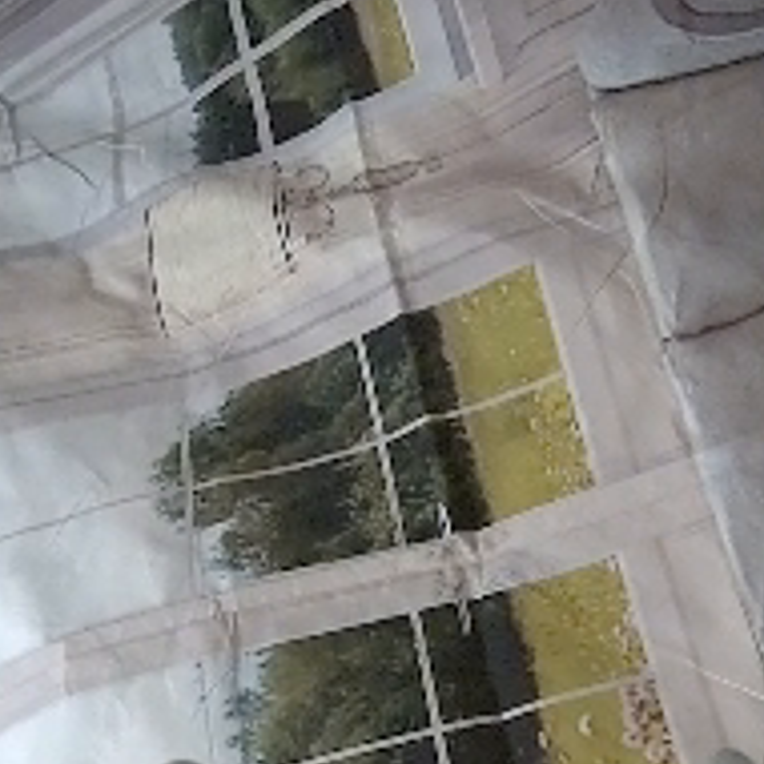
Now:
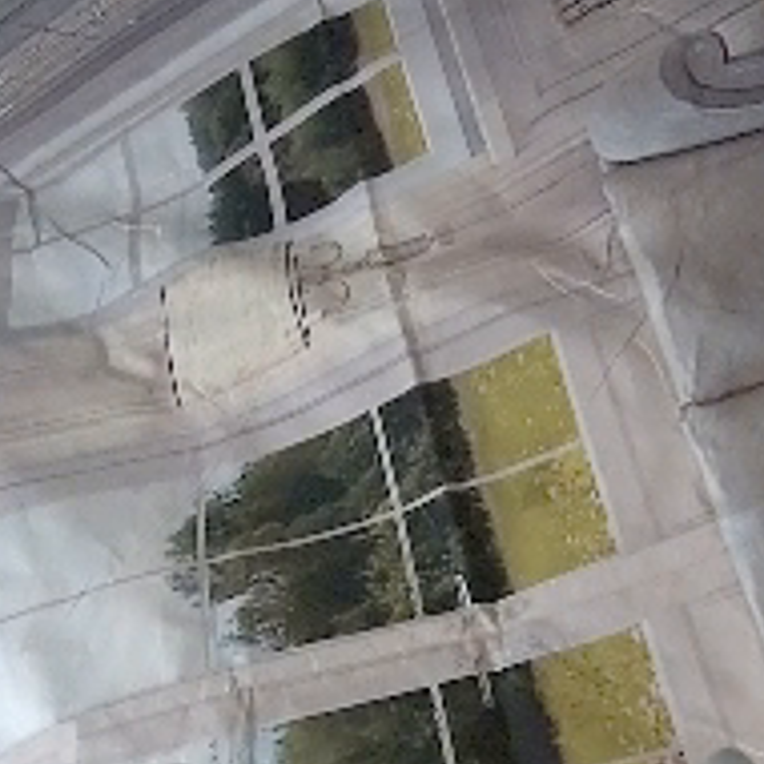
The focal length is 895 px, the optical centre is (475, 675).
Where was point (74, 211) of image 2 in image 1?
[56, 128]
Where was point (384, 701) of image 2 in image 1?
[363, 627]
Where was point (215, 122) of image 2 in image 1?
[199, 38]
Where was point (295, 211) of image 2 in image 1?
[280, 133]
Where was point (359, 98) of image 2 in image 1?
[347, 15]
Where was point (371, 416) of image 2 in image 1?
[356, 344]
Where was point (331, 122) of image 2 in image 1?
[319, 40]
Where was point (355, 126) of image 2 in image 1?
[342, 45]
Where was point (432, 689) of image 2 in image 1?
[411, 616]
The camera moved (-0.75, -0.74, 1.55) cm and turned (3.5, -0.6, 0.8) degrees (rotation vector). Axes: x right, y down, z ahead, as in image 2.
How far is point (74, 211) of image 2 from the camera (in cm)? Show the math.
In image 1: (56, 128)
Lens distortion: small, but non-square pixels can throw off triangulation
Depth ≈ 75.4 cm
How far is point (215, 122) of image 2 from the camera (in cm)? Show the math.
In image 1: (199, 38)
Lens distortion: small, but non-square pixels can throw off triangulation
Depth ≈ 73.5 cm
